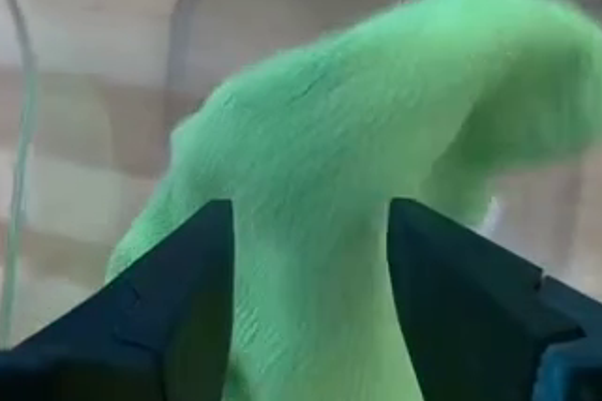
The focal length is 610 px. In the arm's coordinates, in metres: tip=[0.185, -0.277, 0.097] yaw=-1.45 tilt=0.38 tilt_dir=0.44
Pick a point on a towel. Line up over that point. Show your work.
Towel: pixel (404, 103)
Going straight down, the gripper lands at: (323, 212)
Error right in the image ≈ 0.016 m
Error up in the image ≈ 0.023 m
Image right, in the arm's axes = (cos(yaw), sin(yaw)) = (cos(-1.45), sin(-1.45)) = (0.121, -0.993)
Image up, in the arm's axes = (-sin(yaw), cos(yaw)) = (0.993, 0.121)
Move = error right · image right + error up · image up = 0.016 · (0.121, -0.993) + 0.023 · (0.993, 0.121) = (0.025, -0.013) m
Goal = tip + move = (0.185, -0.277) + (0.025, -0.013) = (0.210, -0.290) m
Length of the move = √(0.025² + (-0.013)²) = 0.028 m
Lined up before the move (within 0.02 m)? 0.028 ≥ 0.02, so no
